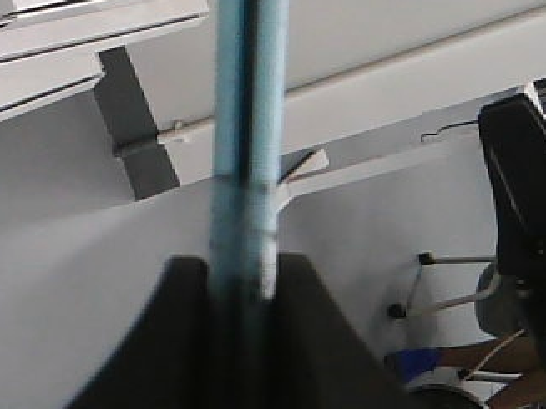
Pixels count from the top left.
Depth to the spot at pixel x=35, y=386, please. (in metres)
1.401m

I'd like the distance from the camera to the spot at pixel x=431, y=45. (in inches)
56.4in

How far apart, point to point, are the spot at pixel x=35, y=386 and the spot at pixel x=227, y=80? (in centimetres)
138.0cm

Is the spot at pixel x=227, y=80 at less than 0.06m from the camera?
no

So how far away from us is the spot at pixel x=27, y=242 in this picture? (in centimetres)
145.3cm

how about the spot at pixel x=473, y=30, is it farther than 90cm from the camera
yes

